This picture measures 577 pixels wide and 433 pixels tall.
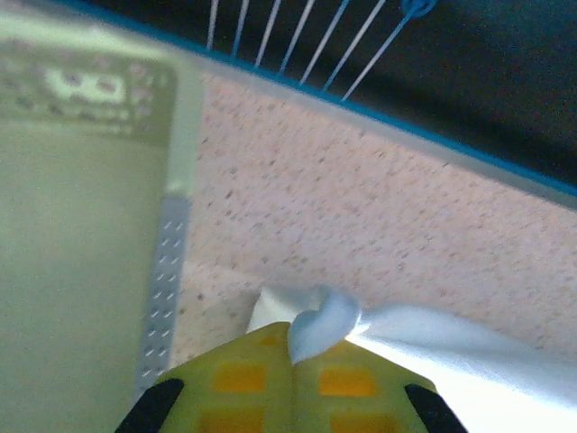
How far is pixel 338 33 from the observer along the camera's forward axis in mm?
224

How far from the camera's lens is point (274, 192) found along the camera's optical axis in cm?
23.3

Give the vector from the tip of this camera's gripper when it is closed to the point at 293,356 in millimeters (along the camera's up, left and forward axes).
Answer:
(5, 0, -21)

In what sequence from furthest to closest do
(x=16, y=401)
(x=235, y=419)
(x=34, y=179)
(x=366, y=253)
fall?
1. (x=366, y=253)
2. (x=34, y=179)
3. (x=16, y=401)
4. (x=235, y=419)

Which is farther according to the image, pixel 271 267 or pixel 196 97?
pixel 271 267

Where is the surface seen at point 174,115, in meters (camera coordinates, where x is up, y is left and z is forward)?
(0.041, 0.046, 0.141)

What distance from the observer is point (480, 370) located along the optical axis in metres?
0.24

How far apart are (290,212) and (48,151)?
147 millimetres

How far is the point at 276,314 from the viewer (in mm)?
212

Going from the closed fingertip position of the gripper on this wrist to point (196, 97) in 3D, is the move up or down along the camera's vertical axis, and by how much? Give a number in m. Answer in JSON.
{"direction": "up", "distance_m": 0.083}

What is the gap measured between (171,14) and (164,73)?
11.2cm

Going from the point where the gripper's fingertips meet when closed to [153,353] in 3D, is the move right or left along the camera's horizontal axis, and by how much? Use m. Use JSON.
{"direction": "left", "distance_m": 0.047}

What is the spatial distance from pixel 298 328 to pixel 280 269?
13.9 centimetres

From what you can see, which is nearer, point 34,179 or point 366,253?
point 34,179

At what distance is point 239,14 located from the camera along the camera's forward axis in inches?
8.80

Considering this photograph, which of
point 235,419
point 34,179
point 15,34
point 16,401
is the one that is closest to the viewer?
point 235,419

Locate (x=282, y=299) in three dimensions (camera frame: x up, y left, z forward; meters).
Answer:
(-0.051, 0.004, 0.217)

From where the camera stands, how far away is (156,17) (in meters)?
0.23

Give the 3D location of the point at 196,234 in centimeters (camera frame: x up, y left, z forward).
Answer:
(-1.1, 5.5, 21.3)

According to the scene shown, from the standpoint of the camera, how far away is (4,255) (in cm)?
18.0

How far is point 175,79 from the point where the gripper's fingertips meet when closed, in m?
0.12

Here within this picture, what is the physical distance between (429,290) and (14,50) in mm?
268

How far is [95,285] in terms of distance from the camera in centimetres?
18.9

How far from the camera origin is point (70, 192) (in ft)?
0.64

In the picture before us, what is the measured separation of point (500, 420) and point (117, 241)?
279 millimetres

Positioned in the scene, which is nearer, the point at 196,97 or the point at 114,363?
the point at 196,97

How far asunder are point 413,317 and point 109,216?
20.5 cm
